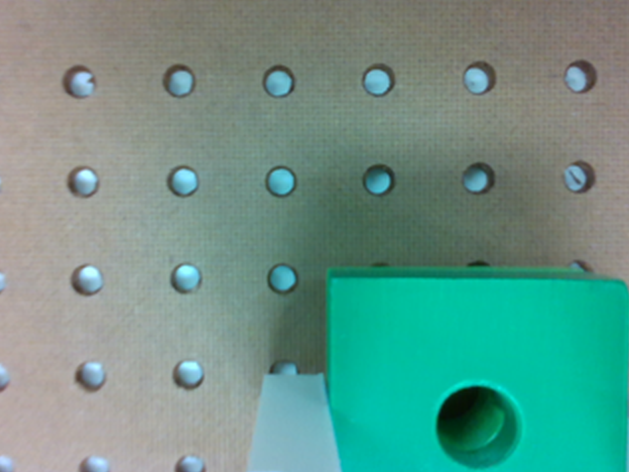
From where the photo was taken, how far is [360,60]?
0.494 feet

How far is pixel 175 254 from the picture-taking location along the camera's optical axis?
6.05 inches

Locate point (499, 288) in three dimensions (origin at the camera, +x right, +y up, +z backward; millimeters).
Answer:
(34, -10, -112)

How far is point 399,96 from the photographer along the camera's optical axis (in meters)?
0.15

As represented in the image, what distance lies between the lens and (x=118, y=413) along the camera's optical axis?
157mm

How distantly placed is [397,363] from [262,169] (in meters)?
0.06

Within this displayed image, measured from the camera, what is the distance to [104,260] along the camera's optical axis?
6.06 inches

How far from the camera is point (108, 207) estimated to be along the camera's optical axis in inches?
6.03

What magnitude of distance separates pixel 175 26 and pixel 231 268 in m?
0.06

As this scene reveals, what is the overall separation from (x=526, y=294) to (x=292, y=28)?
3.34 inches

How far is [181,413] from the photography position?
0.514 ft

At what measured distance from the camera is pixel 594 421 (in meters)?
0.11

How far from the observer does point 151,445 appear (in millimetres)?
157

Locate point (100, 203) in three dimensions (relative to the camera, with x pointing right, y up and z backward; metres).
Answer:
(-0.054, 0.008, -0.153)

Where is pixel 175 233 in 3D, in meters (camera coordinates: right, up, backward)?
(-0.035, 0.001, -0.153)

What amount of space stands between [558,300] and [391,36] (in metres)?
0.08

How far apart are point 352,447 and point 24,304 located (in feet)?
0.30

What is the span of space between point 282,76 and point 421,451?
9.4cm
